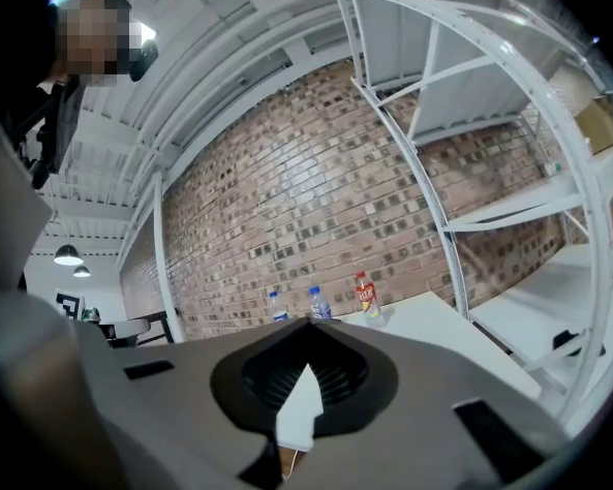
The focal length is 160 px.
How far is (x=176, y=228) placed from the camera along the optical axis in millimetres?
1358

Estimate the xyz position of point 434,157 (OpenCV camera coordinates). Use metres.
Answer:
(0.623, -0.419, 0.563)

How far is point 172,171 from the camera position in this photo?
57.50 inches

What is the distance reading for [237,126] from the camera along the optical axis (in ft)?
3.415

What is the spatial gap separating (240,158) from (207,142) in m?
0.624

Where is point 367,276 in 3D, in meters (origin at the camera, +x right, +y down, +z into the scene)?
(0.286, 0.150, 0.700)

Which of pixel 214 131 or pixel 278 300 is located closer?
pixel 278 300

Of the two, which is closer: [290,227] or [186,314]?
[290,227]

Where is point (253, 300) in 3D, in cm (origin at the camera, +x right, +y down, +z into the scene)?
(-33.8, 35.7, 95.1)

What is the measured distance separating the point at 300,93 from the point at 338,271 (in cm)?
121.3

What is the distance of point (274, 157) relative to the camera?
89.3 cm

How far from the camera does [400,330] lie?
43.1 cm

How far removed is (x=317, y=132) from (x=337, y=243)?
2.140 feet

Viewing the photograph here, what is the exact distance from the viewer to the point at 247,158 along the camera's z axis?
0.981 metres

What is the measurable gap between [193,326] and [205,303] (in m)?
0.412

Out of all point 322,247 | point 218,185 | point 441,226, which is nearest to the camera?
point 441,226

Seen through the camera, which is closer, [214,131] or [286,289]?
[286,289]

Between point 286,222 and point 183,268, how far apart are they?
4.026ft

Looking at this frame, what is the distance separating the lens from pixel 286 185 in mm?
860

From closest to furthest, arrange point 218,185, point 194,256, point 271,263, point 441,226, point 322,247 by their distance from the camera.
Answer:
point 441,226 → point 322,247 → point 271,263 → point 218,185 → point 194,256

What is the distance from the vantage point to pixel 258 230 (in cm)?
93.3

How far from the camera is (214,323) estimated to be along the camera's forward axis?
1.123 meters

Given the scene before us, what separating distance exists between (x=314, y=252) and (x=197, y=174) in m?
1.346
